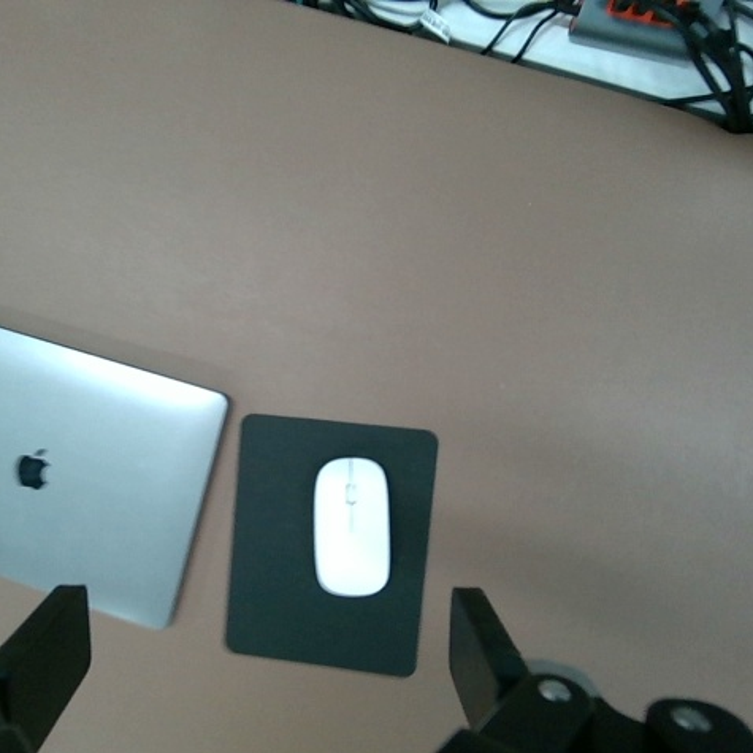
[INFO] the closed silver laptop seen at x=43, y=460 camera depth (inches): 21
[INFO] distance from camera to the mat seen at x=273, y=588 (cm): 52
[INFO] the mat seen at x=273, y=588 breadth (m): 0.16
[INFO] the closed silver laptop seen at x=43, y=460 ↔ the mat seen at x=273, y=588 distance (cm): 23
